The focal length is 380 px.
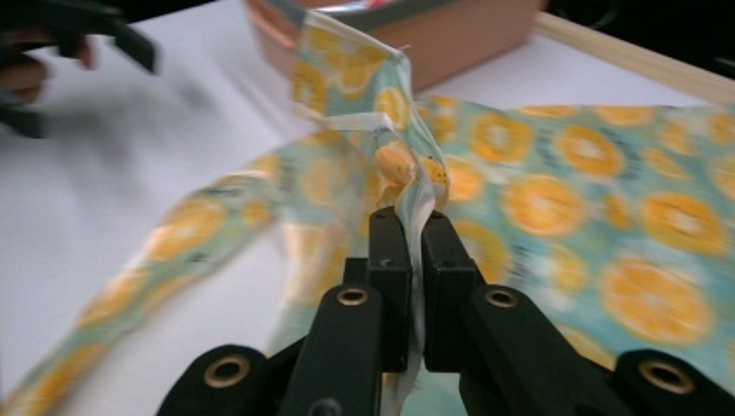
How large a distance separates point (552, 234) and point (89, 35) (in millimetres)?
343

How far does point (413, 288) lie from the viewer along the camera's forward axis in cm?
8.6

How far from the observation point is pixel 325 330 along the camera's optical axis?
0.201 ft

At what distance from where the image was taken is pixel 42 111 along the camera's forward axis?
0.344m

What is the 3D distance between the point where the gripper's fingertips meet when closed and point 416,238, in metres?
0.019

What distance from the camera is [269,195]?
0.249m

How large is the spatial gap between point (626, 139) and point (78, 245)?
38.0 cm

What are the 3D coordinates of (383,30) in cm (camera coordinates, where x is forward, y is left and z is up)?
(26.2, -1.3, 12.5)

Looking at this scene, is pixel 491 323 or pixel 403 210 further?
pixel 403 210

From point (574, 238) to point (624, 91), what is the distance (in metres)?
0.185

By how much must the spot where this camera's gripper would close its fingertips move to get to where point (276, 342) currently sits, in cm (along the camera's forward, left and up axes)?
(8.0, 5.5, -6.0)

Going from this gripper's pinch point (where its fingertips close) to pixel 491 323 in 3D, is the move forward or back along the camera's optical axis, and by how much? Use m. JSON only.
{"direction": "back", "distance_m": 0.049}

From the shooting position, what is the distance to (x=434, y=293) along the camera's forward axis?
0.077 meters

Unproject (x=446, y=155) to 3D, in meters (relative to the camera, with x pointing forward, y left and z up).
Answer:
(0.270, -0.058, 0.039)

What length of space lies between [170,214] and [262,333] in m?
0.104

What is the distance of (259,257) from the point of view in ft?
0.750

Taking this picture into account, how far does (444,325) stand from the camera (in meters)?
0.077

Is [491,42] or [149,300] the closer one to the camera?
[149,300]

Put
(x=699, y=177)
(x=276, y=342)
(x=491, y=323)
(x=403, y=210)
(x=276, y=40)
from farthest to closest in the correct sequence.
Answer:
1. (x=276, y=40)
2. (x=699, y=177)
3. (x=276, y=342)
4. (x=403, y=210)
5. (x=491, y=323)

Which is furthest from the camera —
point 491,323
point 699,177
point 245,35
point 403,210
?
point 245,35

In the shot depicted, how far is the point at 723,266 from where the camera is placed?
0.201 meters

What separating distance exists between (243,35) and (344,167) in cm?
25.5

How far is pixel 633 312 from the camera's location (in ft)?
0.620

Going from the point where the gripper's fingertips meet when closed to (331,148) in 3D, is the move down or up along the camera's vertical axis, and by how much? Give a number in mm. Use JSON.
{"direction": "up", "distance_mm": 52}

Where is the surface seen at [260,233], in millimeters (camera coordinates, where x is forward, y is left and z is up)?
(240, 67, -15)

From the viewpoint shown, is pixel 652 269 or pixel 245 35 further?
pixel 245 35

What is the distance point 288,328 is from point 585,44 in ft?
1.332
